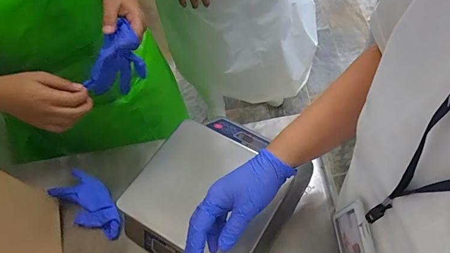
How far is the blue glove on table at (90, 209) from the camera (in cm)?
65.3
